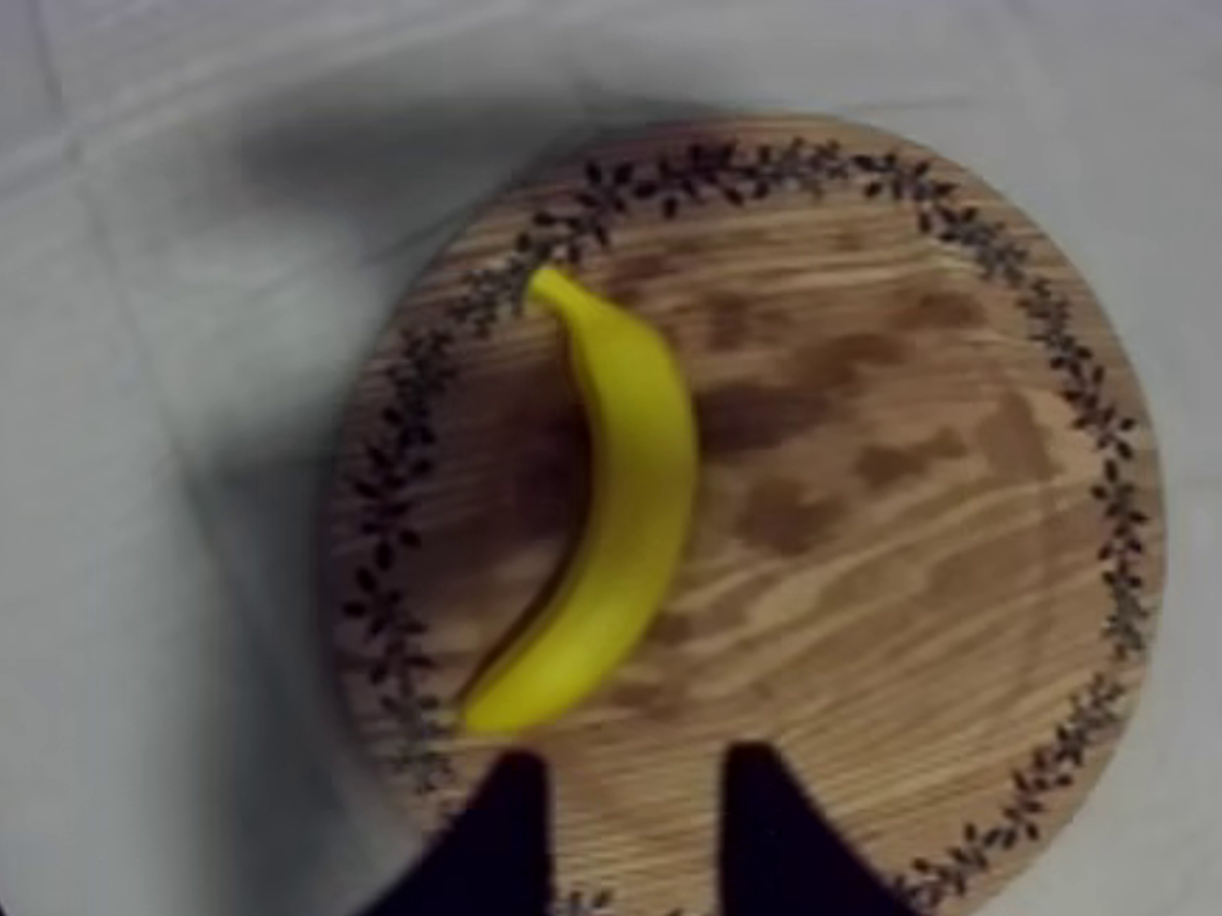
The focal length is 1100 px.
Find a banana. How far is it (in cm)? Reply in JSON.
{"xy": [582, 633], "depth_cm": 32.7}
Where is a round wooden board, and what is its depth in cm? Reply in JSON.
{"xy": [905, 625], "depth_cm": 38.2}
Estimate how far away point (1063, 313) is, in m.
0.380
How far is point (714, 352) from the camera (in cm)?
36.4
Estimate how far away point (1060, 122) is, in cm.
38.4
